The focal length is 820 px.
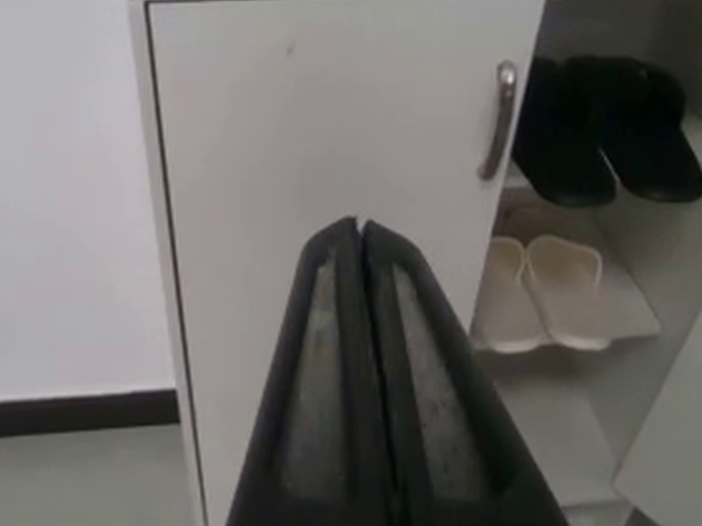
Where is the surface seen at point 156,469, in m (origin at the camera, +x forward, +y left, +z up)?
(1.185, 0.287, -0.304)

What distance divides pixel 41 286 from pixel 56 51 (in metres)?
0.335

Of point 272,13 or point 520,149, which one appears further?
point 520,149

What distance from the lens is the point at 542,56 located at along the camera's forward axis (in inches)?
37.65

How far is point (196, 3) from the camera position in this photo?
501 mm

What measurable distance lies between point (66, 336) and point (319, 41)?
0.717 metres

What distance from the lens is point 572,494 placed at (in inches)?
41.17

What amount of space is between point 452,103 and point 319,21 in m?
0.121

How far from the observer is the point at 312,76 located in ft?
1.826

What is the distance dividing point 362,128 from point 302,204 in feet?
0.249

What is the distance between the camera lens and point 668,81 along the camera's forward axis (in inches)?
33.06

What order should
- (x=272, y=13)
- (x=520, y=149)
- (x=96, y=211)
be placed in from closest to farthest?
1. (x=272, y=13)
2. (x=520, y=149)
3. (x=96, y=211)

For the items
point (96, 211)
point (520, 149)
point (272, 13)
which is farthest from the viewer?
point (96, 211)

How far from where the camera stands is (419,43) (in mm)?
559

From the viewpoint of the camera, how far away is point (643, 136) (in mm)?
812

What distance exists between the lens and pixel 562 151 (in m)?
0.786

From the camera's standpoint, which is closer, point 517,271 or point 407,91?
point 407,91

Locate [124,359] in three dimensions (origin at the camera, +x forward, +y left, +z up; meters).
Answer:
(1.154, 0.326, -0.138)

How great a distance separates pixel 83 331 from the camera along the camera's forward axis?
1106mm

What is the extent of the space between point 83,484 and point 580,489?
0.685 metres

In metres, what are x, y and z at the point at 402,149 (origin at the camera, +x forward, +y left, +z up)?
(0.616, -0.037, 0.084)

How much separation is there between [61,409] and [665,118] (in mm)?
889

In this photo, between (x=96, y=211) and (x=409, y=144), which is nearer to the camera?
(x=409, y=144)
